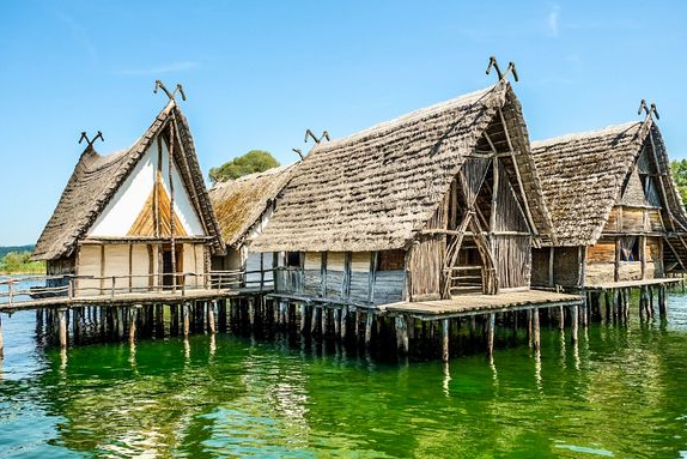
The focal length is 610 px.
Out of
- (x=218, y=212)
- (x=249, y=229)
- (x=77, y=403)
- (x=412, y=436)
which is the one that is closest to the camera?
(x=412, y=436)

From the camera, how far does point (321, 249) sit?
18.8m

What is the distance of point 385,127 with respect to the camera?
72.0ft

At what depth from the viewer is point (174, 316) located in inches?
958

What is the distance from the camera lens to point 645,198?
26164mm

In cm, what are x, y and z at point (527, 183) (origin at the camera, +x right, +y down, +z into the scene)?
(589, -146, 1939)

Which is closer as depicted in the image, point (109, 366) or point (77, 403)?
point (77, 403)

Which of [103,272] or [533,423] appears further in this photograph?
[103,272]

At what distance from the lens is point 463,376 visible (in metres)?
14.9

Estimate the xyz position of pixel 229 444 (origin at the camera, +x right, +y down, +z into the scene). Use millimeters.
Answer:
(-1964, 3682, 10408)

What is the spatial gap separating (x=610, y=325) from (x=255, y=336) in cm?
1439

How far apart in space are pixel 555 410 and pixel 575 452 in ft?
7.97

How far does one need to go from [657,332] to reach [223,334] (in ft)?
53.4

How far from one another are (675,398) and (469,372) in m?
4.63

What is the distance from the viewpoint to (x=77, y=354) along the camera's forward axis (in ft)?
61.4

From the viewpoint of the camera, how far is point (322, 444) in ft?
34.0

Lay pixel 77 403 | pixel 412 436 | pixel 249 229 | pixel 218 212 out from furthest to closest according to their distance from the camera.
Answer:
pixel 218 212
pixel 249 229
pixel 77 403
pixel 412 436

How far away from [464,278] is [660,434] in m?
9.60

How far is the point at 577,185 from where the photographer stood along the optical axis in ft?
79.9

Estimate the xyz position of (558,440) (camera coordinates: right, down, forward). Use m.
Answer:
(3.70, 3.62, 10.38)

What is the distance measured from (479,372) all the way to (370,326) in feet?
11.9

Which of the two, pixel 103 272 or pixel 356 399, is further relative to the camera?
pixel 103 272

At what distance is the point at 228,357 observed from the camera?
59.7 ft
